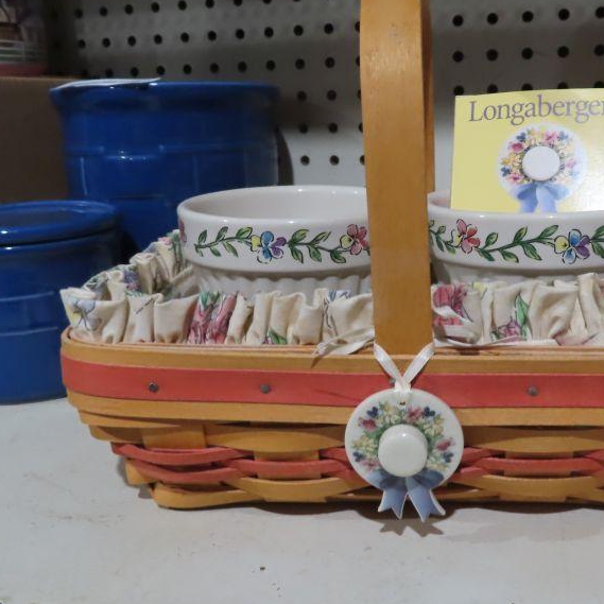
Given the ribbed blue pottery located at x=164, y=145 and the woven wicker basket located at x=493, y=391, return the one closer to the camera.
=> I'd say the woven wicker basket.
Which is nearest the camera out of the small blue ceramic pot located at x=10, y=290 and the white ceramic bowl located at x=544, y=241?
=> It's the white ceramic bowl.
Please compare the floral fabric basket liner located at x=475, y=313 and the longaberger card located at x=545, y=150 and say which is nearer to the camera.
=> The floral fabric basket liner is nearer.
